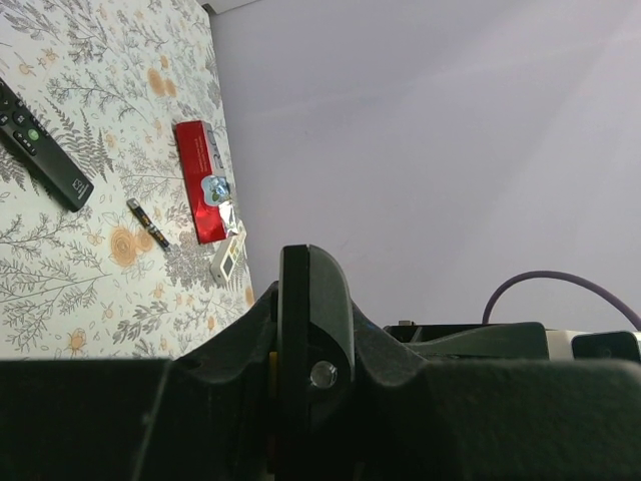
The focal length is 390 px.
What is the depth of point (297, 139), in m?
0.821
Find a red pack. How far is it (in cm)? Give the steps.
Position in the image: (207, 187)
Opposite edges: (194, 121), (219, 240)
Size in the image = √((219 - 194)² + (240 - 121)²) = 122 px
Real size ≈ 18.0 cm
Distance = focal length · real size / size in the image = 390 · 18.0 / 122 = 57.5 cm
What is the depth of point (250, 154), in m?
0.839
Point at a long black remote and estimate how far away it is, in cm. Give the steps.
Position in the image: (25, 137)
Opposite edges: (20, 160), (50, 135)
Size in the image = √((50 - 20)² + (160 - 135)²) = 39 px
Real size ≈ 3.4 cm
Distance = focal length · real size / size in the image = 390 · 3.4 / 39 = 34.0 cm
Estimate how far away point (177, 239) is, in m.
0.549
